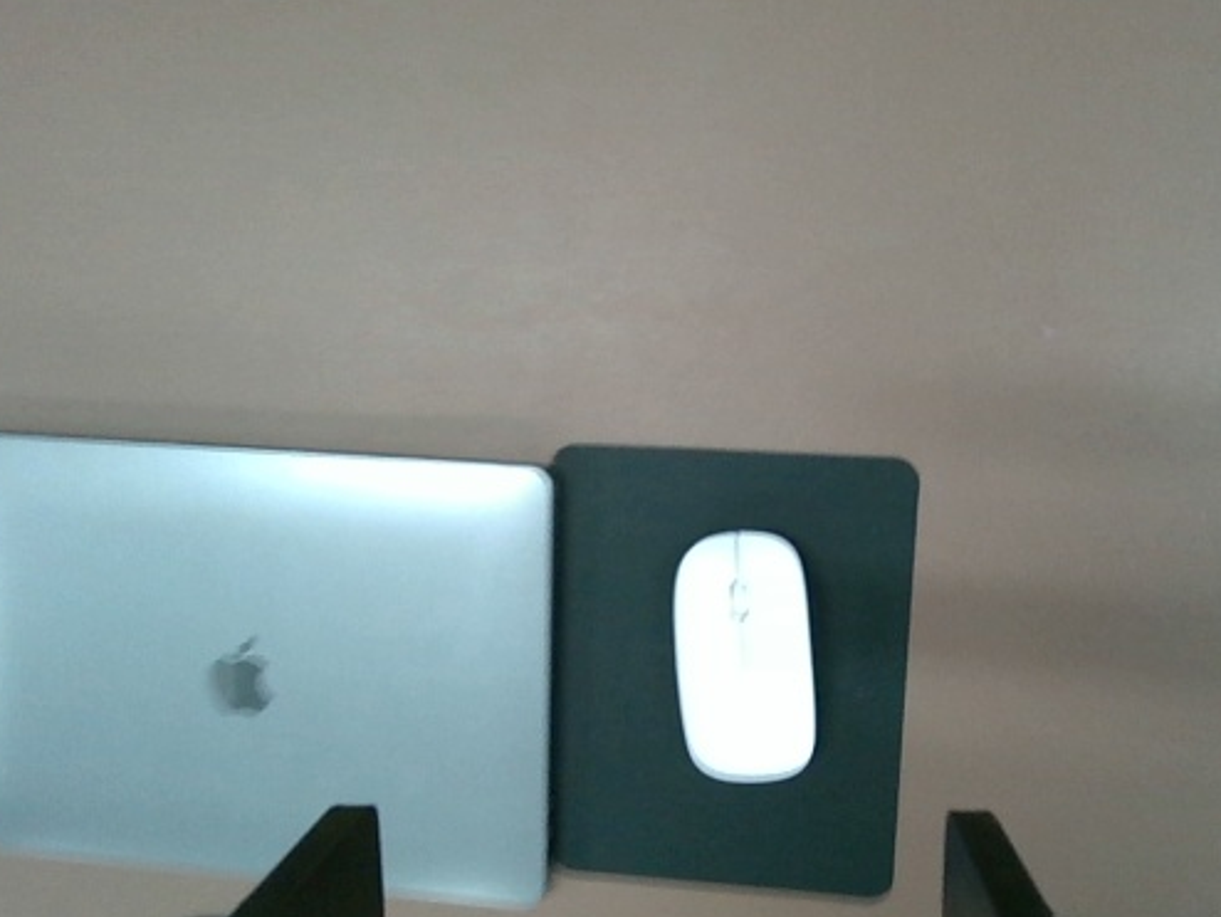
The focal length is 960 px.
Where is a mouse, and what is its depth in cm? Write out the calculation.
Pixel: (745, 658)
Edge pixels: (735, 531), (752, 781)
Size in the image = sqrt((752 - 735)^2 + (781 - 531)^2) = 251 px
Real size ≈ 11.2 cm
Distance from the camera = focal length * real size / size in the image = 960 * 11.2 / 251 = 42.8 cm
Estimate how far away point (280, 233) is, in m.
0.43
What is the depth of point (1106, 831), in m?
0.43
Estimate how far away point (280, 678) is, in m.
0.45
